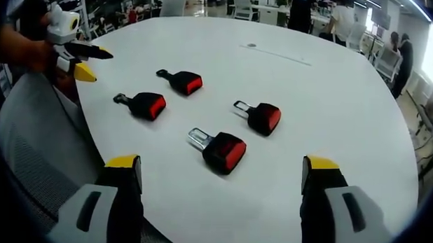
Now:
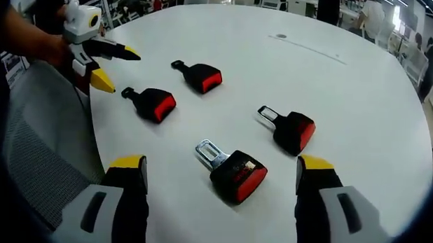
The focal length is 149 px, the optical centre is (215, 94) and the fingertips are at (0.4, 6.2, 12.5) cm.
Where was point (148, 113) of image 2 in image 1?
[142, 112]
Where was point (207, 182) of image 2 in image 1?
[199, 160]
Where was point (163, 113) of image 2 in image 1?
[156, 111]
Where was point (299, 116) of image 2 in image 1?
[267, 106]
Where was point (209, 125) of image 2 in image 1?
[196, 118]
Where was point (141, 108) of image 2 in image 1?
[134, 109]
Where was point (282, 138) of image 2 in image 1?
[254, 123]
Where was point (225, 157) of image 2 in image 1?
[212, 138]
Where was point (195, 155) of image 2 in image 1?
[186, 141]
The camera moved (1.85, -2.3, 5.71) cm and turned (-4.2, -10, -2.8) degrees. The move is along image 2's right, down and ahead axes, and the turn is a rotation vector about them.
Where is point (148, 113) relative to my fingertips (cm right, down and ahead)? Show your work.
Match in image 1: (142, 112)
Lens distortion: too large to triangulate
Depth ≈ 22.6 cm
Right of the camera ≈ -11.2 cm
Down from the camera ≈ 3.1 cm
From the fingertips = (right, down, depth) - fingertips = (-11.2, 3.1, 22.6) - (0.4, 6.2, 12.5) = (-11.6, -3.1, 10.1) cm
Between the fingers? no
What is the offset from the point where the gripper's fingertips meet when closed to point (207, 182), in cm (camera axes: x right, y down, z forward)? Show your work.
Match in image 1: (199, 160)
Lens distortion: too large to triangulate
Depth ≈ 15.7 cm
Right of the camera ≈ -1.0 cm
Down from the camera ≈ 10.7 cm
From the fingertips = (right, down, depth) - fingertips = (-1.0, 10.7, 15.7) - (0.4, 6.2, 12.5) = (-1.4, 4.5, 3.2) cm
Between the fingers? no
